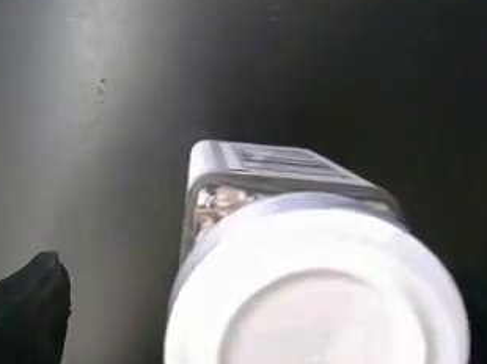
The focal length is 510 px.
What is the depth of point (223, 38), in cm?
17.0
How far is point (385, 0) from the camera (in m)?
0.17
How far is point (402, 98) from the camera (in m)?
0.17
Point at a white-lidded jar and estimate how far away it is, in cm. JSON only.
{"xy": [316, 334], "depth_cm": 7.2}
